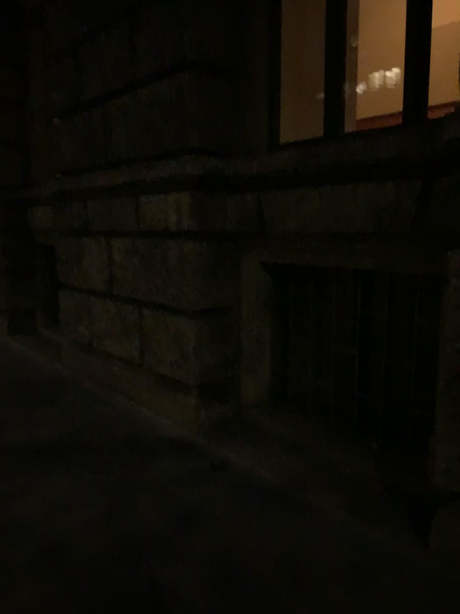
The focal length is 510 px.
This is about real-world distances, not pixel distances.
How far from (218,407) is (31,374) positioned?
2241 millimetres

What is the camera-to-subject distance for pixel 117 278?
407cm

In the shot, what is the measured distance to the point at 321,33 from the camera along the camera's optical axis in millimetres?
4066

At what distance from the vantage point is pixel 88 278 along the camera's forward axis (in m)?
4.50

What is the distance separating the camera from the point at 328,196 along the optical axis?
278 centimetres

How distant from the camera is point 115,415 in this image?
3828 millimetres

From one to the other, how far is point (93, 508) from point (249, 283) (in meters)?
1.69

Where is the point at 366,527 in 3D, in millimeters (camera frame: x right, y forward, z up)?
(625, 2326, -1032)

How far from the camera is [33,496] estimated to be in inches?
107

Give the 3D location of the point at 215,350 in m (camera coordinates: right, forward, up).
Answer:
(-0.09, 3.47, -0.34)

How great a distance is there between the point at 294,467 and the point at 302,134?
2544 millimetres

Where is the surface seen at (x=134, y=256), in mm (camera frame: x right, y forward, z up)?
(-710, 3834, 326)

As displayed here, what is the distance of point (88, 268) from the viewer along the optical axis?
4.48 m

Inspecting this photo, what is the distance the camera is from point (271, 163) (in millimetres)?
2975

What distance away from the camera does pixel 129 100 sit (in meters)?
3.65
